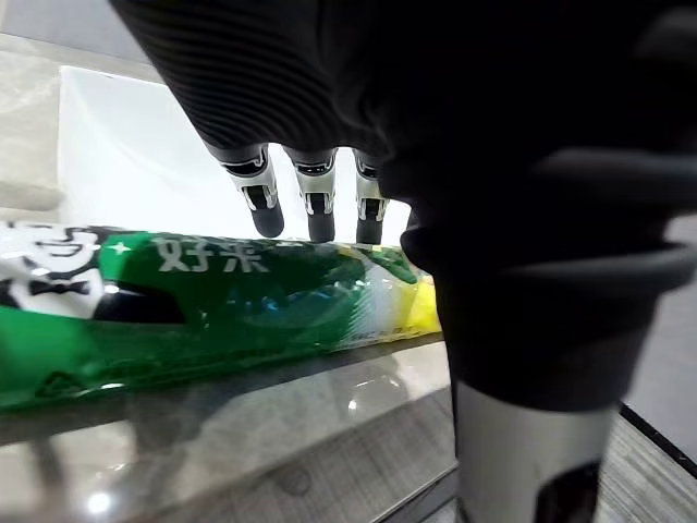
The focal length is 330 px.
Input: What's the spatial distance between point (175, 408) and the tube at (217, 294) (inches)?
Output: approximately 1.2 in
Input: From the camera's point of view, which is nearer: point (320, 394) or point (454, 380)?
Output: point (454, 380)
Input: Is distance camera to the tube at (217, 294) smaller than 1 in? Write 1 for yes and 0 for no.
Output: 0
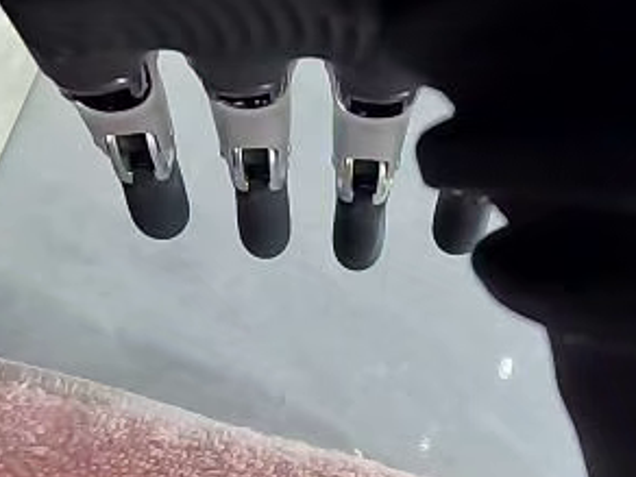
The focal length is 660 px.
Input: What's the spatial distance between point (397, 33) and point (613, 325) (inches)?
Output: approximately 1.3 in
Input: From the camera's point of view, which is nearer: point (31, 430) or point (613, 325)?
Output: point (613, 325)
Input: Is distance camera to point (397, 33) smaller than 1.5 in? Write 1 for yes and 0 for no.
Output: 0
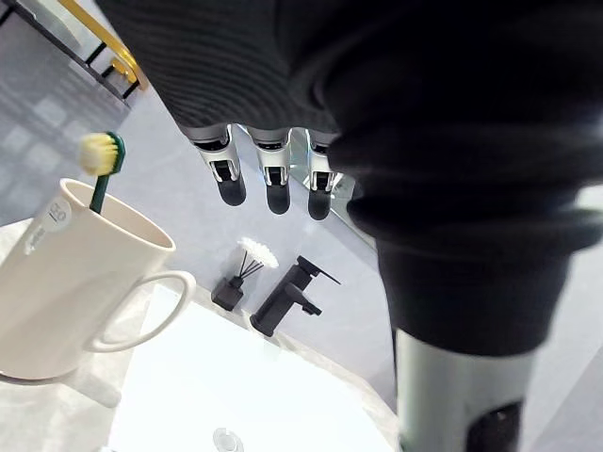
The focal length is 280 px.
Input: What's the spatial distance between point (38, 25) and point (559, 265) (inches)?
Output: approximately 22.5 in
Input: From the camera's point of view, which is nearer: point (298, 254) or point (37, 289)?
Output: point (37, 289)
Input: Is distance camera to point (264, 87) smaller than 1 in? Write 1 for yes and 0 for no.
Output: 0
